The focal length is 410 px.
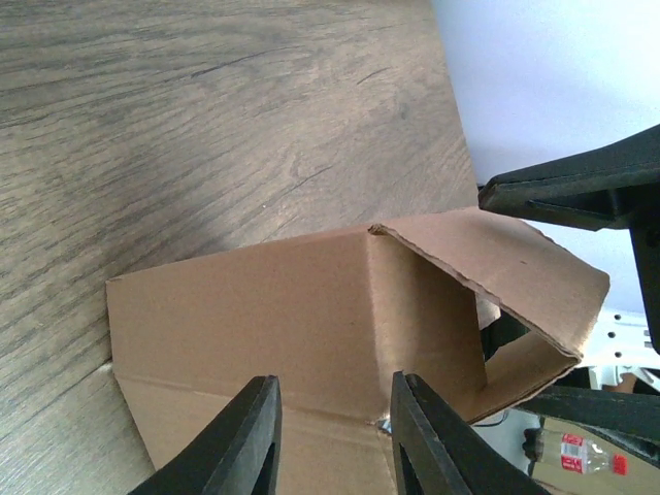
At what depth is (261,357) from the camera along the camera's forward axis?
135mm

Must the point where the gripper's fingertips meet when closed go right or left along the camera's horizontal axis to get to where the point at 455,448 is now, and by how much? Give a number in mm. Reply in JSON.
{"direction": "right", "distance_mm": 18}

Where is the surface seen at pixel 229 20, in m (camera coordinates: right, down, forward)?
(-0.076, -0.168, 0.291)

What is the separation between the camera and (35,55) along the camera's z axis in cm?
20.0

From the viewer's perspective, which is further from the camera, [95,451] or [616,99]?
[616,99]

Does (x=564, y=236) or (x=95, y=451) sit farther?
(x=564, y=236)

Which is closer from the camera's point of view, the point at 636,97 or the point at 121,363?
the point at 121,363

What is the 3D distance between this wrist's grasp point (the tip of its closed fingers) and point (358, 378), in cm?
1.6

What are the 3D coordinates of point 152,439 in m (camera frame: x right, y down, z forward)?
(-0.098, 0.102, 0.215)

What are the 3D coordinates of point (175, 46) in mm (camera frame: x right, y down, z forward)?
(-102, -132, 258)

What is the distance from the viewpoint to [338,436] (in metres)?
0.116

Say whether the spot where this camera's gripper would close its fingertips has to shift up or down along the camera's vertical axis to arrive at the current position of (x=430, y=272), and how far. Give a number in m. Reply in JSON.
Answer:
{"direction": "up", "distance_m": 0.028}

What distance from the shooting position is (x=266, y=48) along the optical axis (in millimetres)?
317

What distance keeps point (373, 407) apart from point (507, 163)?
64.8 centimetres

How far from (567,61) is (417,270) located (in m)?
0.583

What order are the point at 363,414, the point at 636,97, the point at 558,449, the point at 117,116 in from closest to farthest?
the point at 363,414 → the point at 117,116 → the point at 636,97 → the point at 558,449

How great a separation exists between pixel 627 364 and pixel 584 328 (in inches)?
13.43

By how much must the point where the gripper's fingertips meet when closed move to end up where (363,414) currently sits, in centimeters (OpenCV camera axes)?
(0.7, 0.9, 1.3)

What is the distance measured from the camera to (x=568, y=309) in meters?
0.105

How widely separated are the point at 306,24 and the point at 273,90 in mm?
83

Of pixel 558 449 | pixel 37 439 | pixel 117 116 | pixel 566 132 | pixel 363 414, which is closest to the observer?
pixel 363 414

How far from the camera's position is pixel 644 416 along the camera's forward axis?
0.324 ft

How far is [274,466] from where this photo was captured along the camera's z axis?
9.0 cm

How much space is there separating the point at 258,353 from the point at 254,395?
57mm

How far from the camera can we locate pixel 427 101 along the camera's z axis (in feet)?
1.730

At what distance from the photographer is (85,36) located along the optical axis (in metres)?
0.218

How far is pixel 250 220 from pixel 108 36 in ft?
0.457
